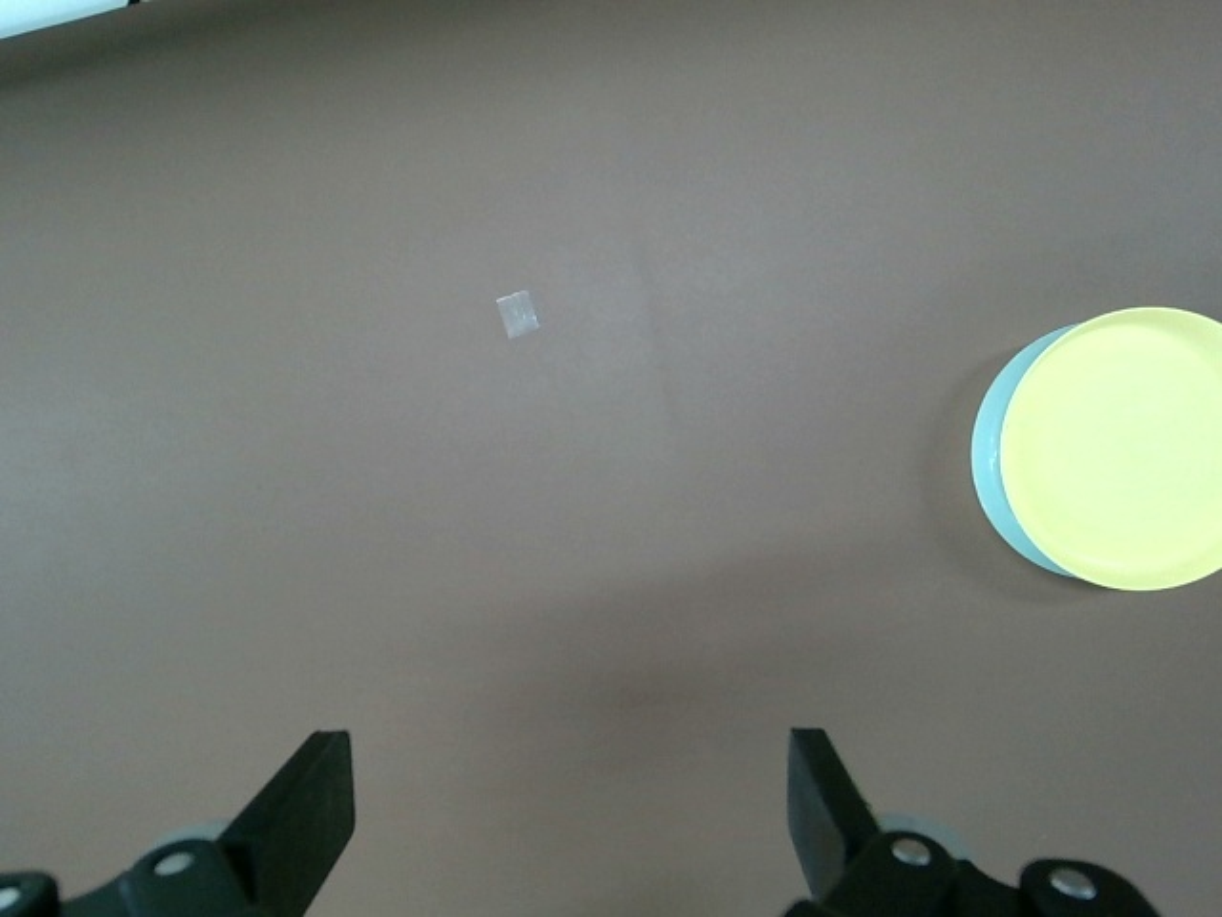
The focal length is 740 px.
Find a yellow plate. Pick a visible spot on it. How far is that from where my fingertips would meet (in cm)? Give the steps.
Where the fingertips would meet: pixel (570, 746), depth ≈ 16.4 cm
Yellow plate: pixel (1114, 419), depth ≈ 49.7 cm
Ahead = object depth − fingertip depth = 49.7 − 16.4 = 33.3 cm
Right of the fingertips ≈ 34.7 cm
Down from the fingertips ≈ -9.4 cm
Total distance = √(ahead² + right² + down²) = √(33.3² + 34.7² + (-9.4)²) = 49.0 cm
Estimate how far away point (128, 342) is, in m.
0.55
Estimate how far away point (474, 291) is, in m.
0.53
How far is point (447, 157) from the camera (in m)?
0.52
